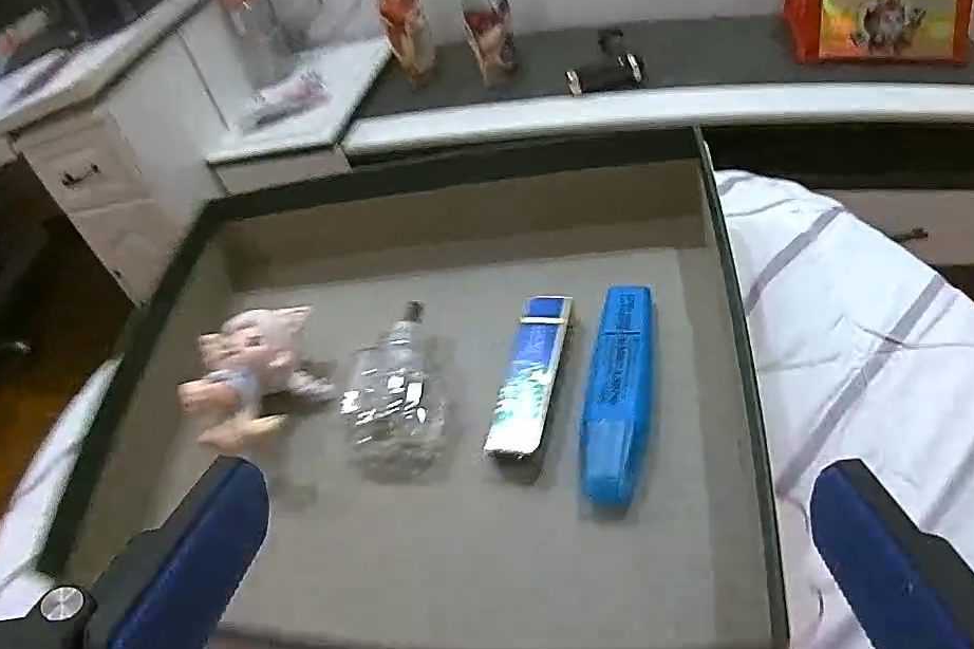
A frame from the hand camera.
- What would you say the width of the blue highlighter is (inches)?
- 1.0 in
- At what distance from the camera does the blue highlighter appear (inches)?
- 10.2 in
